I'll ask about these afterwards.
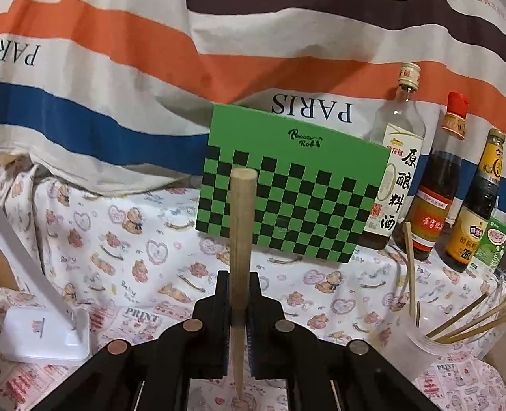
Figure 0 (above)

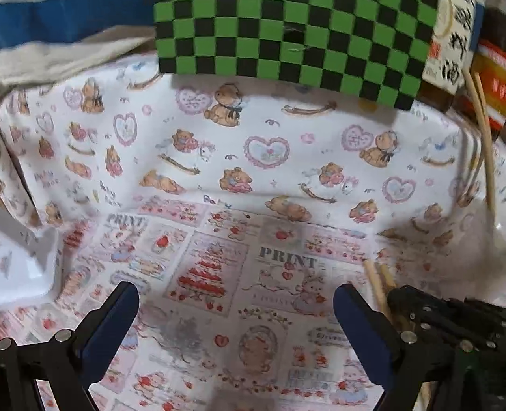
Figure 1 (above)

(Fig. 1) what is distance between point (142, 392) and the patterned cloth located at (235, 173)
Point (142, 392) and the patterned cloth located at (235, 173) sit about 19.3 cm from each other.
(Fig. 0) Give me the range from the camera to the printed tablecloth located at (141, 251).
From where the picture was taken, the printed tablecloth located at (141, 251) is about 29.3 cm away.
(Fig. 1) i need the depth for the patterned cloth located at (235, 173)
The patterned cloth located at (235, 173) is at a depth of 21.5 cm.
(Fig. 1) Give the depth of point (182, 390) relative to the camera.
The camera is separated from point (182, 390) by 12.1 cm.
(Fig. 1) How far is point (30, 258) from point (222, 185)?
The distance separating point (30, 258) and point (222, 185) is roughly 20.0 cm.
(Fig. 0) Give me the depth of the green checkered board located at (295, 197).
From the lens, the green checkered board located at (295, 197) is about 22.8 cm away.
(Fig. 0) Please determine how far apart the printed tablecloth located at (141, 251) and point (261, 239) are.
The direct distance between the printed tablecloth located at (141, 251) and point (261, 239) works out to 16.5 cm.
